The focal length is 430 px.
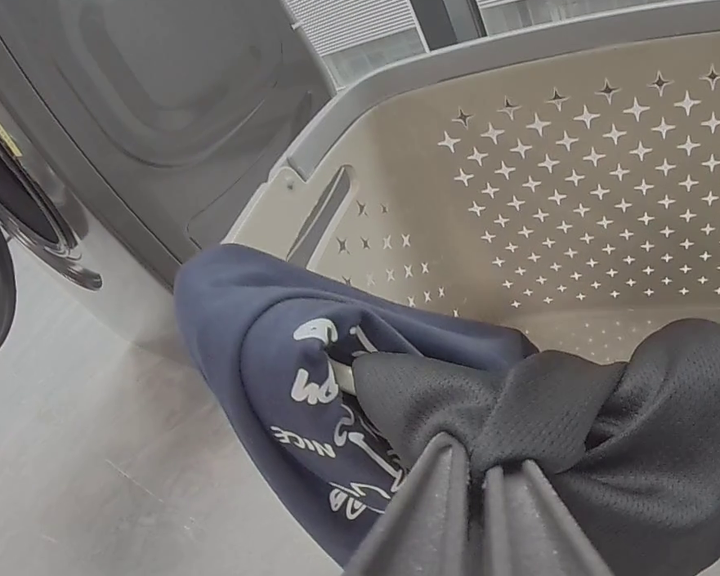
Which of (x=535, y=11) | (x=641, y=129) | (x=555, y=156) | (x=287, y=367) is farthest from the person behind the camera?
(x=535, y=11)

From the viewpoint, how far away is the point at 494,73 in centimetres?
28.0

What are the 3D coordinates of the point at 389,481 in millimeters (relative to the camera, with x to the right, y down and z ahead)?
(10, 81, 174)

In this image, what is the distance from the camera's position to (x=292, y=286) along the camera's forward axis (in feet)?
0.711

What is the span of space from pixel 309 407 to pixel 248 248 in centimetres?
11.8

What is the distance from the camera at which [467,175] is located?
0.365 metres

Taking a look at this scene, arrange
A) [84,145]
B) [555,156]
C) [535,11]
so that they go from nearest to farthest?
[555,156], [84,145], [535,11]

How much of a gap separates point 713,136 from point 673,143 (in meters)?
0.033

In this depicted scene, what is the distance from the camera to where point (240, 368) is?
0.531ft

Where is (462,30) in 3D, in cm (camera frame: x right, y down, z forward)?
(18.4, -50.2, 71.5)

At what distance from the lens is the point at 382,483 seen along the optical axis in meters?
0.175

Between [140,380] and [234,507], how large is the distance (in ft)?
1.366

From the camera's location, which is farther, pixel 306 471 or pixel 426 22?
pixel 426 22

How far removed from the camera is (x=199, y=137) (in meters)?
0.460

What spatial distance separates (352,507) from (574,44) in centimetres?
32.0

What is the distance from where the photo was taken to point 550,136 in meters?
0.303

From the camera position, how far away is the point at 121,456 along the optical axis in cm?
74.5

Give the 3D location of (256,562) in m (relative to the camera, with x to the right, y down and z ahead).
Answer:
(-0.139, 0.338, 0.496)

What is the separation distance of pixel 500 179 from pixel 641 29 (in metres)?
0.177

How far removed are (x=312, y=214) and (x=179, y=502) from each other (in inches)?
21.52

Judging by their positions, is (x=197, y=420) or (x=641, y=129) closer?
(x=641, y=129)

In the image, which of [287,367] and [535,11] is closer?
[287,367]

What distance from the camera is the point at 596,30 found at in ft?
0.734
